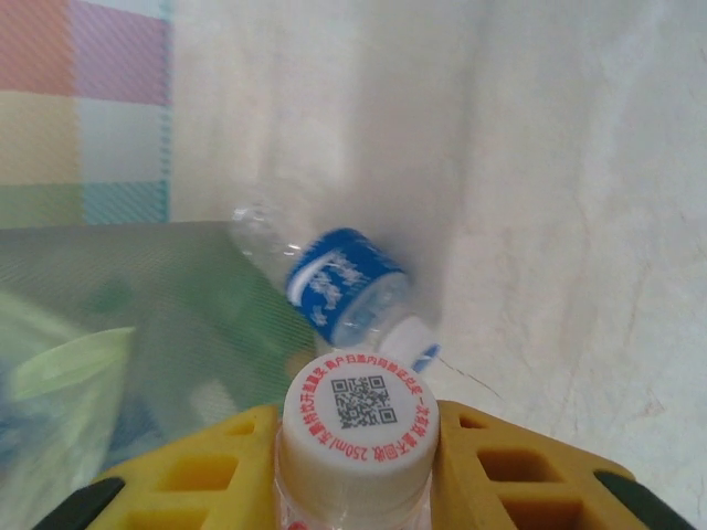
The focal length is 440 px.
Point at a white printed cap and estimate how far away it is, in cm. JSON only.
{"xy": [359, 433], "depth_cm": 7.4}
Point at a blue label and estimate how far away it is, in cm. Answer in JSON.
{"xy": [337, 269], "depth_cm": 24.1}
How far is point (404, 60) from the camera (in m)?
0.25
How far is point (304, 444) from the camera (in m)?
0.07
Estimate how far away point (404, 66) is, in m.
0.25
